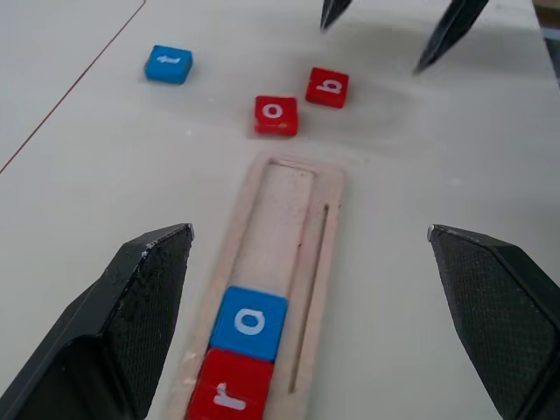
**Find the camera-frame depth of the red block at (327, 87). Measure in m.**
0.258 m

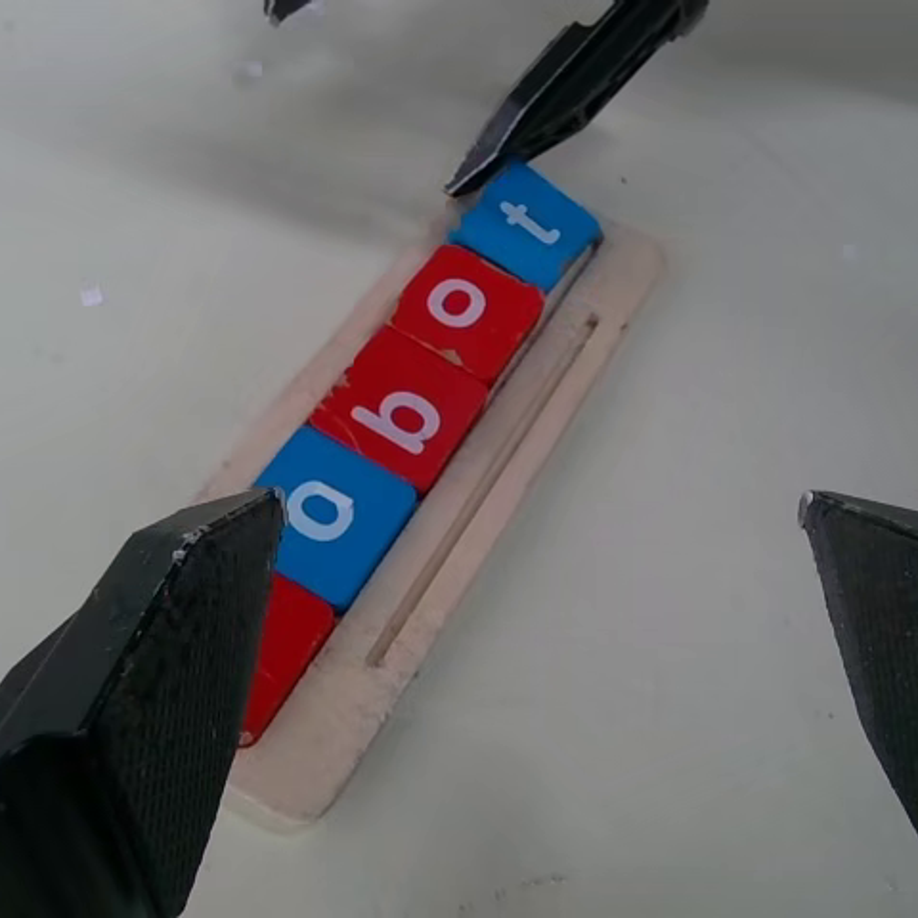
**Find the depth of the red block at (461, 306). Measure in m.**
0.186 m

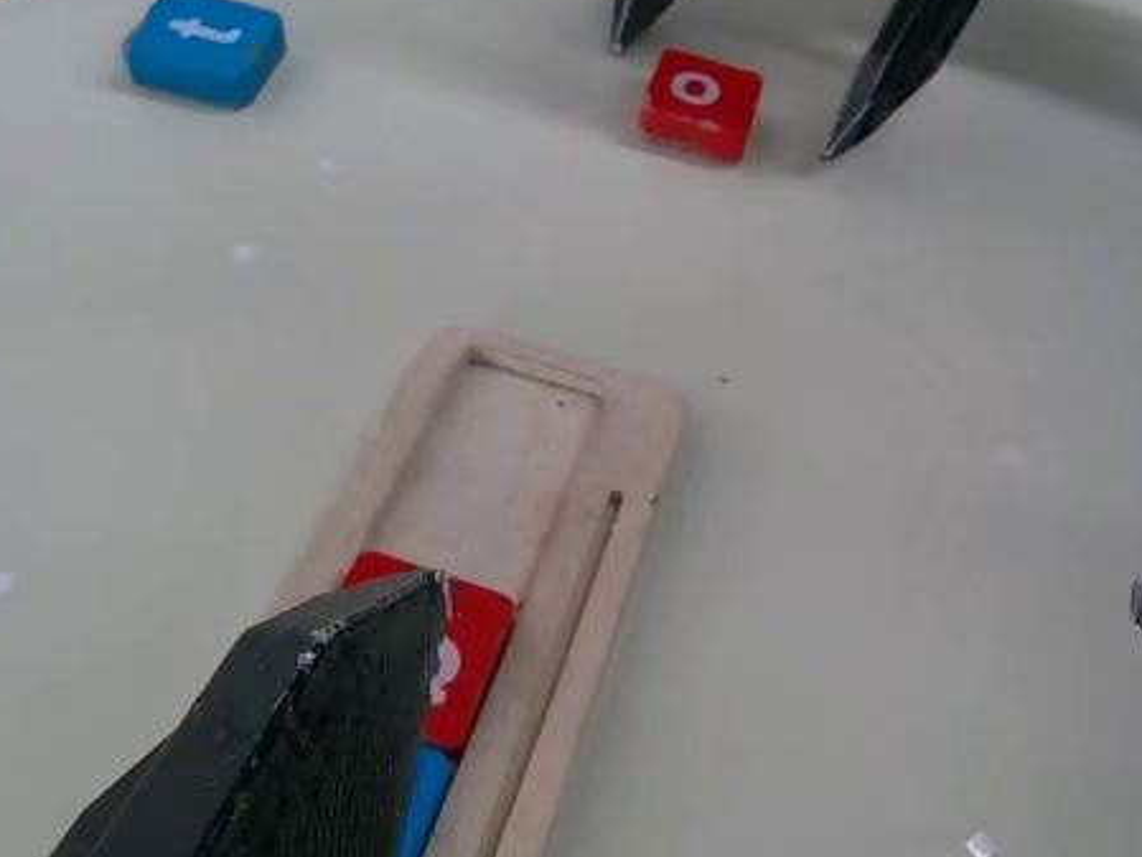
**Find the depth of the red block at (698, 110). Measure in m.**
0.269 m

